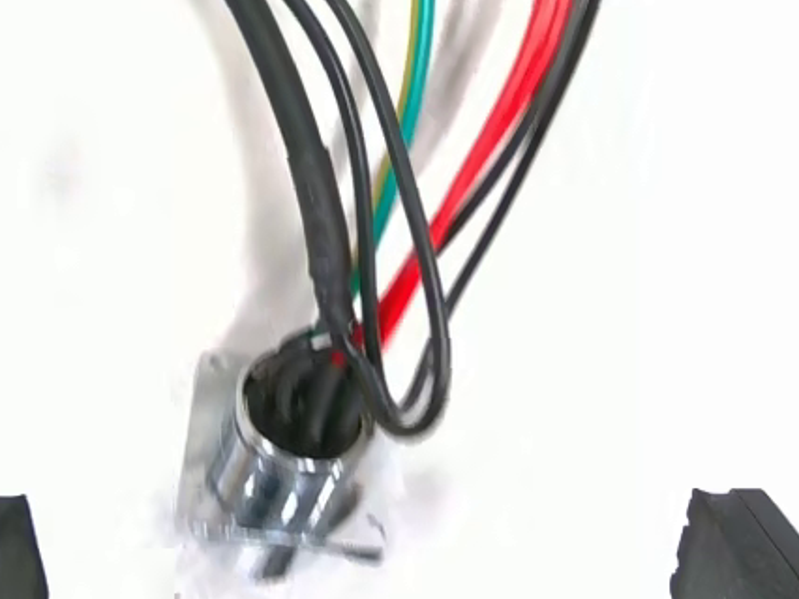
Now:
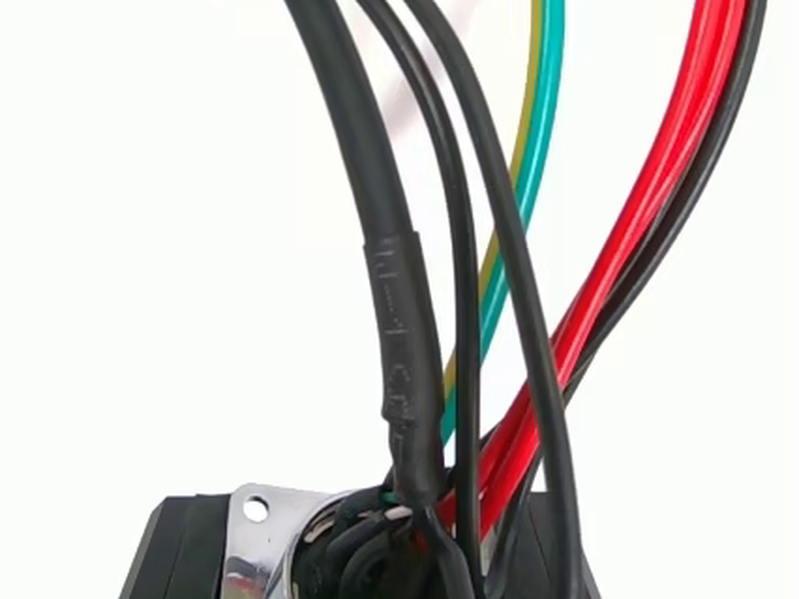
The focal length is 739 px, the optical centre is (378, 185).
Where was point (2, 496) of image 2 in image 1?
out of view
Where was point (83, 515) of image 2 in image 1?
out of view
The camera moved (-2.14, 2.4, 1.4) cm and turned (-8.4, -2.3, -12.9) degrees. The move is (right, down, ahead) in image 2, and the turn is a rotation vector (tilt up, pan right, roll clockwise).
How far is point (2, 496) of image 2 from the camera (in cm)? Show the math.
Same point in image 1: out of view, so can't triangulate
Depth ≈ 18.4 cm
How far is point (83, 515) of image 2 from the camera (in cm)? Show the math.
Same point in image 1: out of view, so can't triangulate
Depth ≈ 18.7 cm
